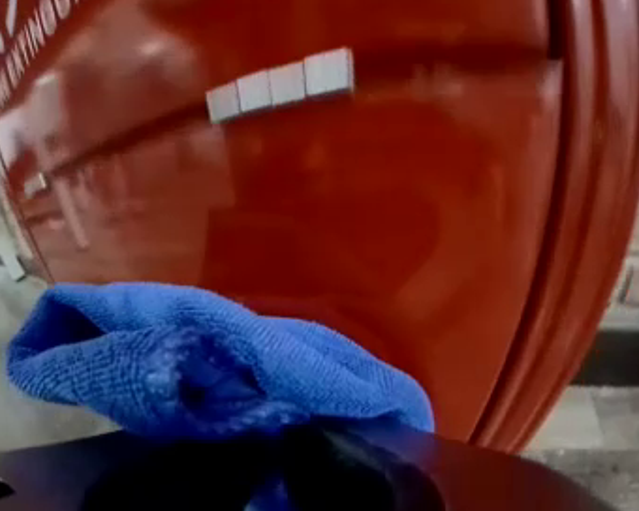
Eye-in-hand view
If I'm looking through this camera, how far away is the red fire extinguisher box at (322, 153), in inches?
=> 2.4 inches
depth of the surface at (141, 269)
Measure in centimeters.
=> 10.8 centimeters
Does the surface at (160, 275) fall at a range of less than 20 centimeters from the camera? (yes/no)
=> Yes
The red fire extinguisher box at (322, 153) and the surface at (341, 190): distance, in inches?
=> 0.4 inches
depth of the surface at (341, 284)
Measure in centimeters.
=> 7.7 centimeters
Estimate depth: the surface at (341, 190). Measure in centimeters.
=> 6.4 centimeters
